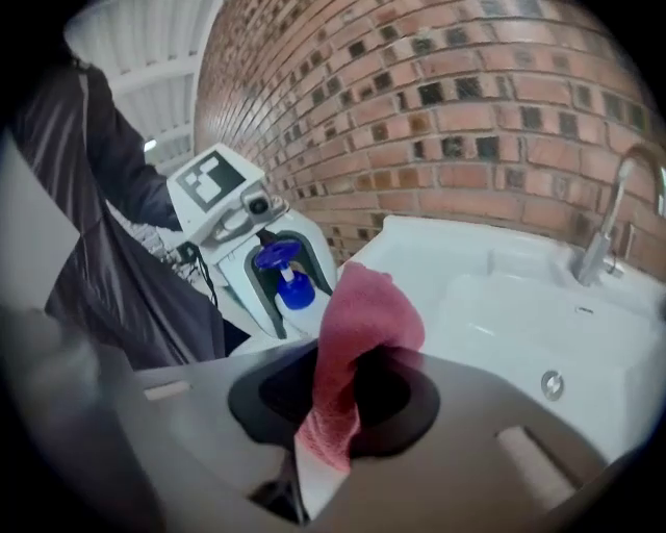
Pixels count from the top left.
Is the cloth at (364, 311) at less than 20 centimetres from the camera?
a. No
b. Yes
b
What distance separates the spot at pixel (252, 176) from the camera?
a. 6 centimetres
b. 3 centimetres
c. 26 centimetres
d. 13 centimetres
d
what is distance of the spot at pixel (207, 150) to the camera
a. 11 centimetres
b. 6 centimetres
a
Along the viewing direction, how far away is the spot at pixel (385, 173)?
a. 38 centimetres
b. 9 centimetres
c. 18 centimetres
a
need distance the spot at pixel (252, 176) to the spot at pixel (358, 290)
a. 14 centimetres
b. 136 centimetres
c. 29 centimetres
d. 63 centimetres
a
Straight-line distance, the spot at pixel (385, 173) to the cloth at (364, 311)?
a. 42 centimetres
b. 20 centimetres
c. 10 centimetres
a
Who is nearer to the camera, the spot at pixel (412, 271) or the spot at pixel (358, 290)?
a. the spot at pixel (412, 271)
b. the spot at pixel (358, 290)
b
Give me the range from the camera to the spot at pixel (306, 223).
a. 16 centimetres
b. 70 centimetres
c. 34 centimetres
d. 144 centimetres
a
